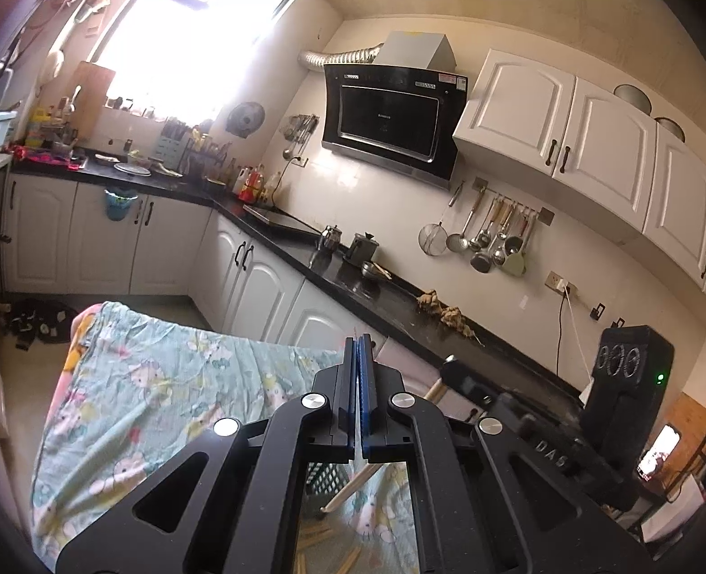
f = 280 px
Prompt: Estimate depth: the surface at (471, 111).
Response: around 936 mm

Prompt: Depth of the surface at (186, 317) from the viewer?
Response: around 1415 mm

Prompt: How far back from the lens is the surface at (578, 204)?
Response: around 831 mm

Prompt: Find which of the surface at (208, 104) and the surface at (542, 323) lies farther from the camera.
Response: the surface at (208, 104)

